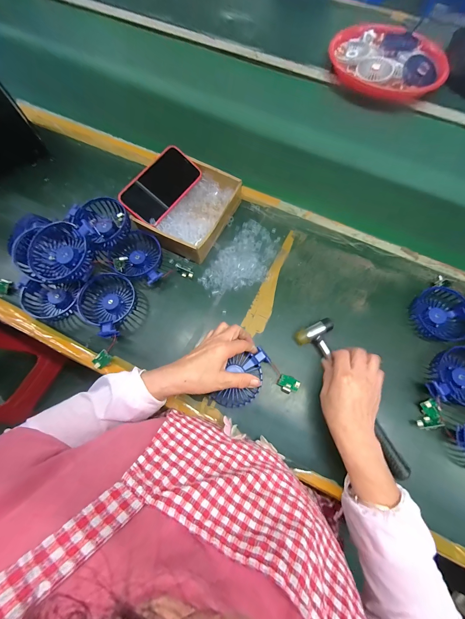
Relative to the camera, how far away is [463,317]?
41.4 cm

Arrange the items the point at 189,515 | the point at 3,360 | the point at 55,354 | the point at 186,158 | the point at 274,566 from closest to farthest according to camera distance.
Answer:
the point at 274,566, the point at 189,515, the point at 186,158, the point at 55,354, the point at 3,360

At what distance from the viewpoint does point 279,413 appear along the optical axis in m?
0.381

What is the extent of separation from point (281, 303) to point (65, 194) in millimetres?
513

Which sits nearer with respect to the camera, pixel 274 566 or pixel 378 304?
pixel 274 566

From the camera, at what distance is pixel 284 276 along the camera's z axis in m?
0.451

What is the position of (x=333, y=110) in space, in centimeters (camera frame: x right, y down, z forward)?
(21.1, -41.8, 51.9)

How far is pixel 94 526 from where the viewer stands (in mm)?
183

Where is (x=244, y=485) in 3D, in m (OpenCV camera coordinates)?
(0.012, 0.179, 0.251)

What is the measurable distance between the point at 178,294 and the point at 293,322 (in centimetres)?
20.7

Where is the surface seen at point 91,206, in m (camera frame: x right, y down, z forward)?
(-0.244, -0.179, 0.428)

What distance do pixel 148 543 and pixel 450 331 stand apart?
0.494 metres

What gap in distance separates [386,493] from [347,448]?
61mm

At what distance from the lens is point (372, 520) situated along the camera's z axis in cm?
27.2

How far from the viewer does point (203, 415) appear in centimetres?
37.7

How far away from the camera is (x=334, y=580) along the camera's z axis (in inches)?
8.40

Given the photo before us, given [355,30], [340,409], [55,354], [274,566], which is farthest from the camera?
[55,354]

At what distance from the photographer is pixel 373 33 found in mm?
655

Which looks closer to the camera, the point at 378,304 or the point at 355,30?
the point at 378,304

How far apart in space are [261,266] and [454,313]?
33.9 centimetres

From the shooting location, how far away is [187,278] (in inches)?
17.58

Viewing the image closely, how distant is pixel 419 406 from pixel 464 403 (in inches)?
2.23

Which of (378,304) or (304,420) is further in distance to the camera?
(378,304)
